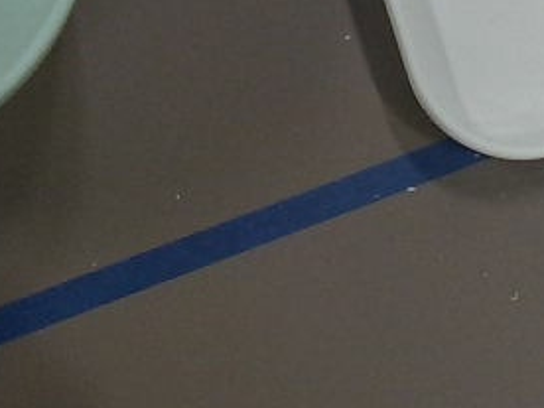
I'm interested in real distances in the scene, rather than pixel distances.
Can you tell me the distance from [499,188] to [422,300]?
0.041m

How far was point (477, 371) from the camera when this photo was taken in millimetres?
267

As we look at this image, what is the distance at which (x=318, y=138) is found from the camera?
0.267 meters

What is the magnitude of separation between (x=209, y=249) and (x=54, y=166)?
4.9 centimetres

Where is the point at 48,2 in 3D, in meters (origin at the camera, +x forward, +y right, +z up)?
(0.209, -0.049, 0.043)

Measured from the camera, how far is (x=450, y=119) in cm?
26.0

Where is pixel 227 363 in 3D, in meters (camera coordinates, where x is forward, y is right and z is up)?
(0.262, -0.013, -0.046)

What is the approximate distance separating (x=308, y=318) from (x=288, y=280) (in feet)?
0.041

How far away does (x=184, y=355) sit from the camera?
0.261 meters

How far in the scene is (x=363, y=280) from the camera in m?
0.266

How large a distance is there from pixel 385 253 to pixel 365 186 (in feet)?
0.067

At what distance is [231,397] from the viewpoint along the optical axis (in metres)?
0.261

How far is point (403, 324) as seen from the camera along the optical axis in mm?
266

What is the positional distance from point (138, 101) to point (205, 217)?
0.122ft

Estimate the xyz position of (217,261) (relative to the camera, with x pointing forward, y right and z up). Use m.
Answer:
(0.263, -0.016, -0.016)

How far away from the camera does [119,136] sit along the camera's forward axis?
0.862 feet

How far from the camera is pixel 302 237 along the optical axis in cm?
26.5
